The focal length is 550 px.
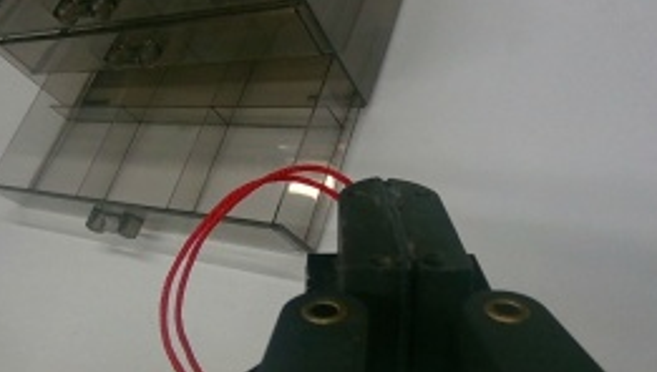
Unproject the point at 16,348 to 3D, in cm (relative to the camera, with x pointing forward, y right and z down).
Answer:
(29.3, -16.8, 8.8)

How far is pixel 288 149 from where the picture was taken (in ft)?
0.921

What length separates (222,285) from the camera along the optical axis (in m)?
0.255

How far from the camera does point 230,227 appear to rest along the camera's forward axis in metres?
0.246

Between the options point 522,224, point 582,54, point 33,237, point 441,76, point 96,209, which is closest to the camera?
point 522,224

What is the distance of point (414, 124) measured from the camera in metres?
0.255

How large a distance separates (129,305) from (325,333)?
233 millimetres

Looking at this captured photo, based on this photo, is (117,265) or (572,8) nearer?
(572,8)

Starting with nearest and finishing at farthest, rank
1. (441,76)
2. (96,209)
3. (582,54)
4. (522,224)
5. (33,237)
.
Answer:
(522,224) → (582,54) → (441,76) → (96,209) → (33,237)

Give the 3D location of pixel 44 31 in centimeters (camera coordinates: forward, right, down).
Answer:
(30.3, -15.7, -8.5)

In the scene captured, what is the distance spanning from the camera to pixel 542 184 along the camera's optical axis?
214mm

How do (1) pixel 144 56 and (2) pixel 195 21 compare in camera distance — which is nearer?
(2) pixel 195 21

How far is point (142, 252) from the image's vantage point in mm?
289

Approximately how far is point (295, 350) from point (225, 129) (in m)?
0.254

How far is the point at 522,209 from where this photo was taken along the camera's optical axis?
212 mm

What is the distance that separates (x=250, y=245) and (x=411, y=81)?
11.1 cm

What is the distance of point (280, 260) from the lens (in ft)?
0.814

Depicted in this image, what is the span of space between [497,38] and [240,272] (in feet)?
0.539

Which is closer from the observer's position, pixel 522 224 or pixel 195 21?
pixel 522 224

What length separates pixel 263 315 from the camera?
23.8 centimetres

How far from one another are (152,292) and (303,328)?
0.730 ft

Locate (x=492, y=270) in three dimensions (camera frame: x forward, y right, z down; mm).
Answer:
(205, 62, 32)

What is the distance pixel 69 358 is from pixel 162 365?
0.201ft
